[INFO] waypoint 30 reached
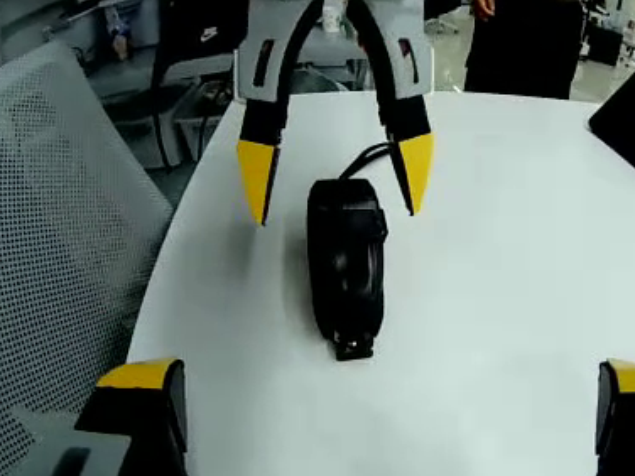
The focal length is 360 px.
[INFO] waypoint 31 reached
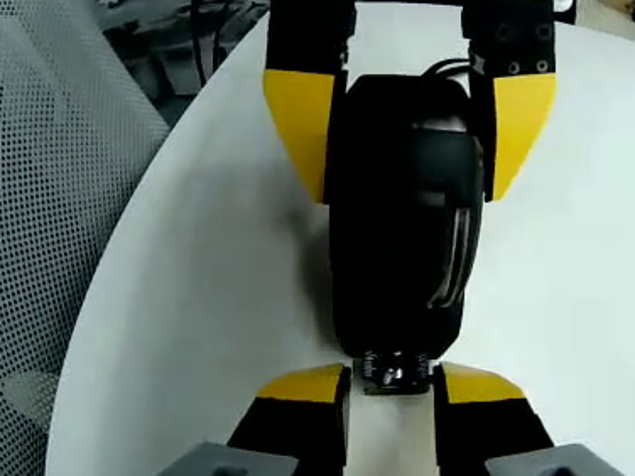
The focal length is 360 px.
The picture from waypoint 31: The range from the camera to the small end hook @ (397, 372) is 11.8 cm.
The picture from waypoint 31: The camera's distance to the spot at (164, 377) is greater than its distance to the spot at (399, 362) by 2.1 cm.
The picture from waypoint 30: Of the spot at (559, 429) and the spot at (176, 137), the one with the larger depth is the spot at (176, 137).
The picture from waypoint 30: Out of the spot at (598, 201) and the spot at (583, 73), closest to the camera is the spot at (598, 201).
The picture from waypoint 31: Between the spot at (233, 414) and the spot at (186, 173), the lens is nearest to the spot at (233, 414).
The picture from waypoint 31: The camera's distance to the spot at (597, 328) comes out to 12.2 cm.
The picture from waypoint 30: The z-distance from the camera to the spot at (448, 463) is 16.3 cm.
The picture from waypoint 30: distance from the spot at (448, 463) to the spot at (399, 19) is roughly 24.9 cm
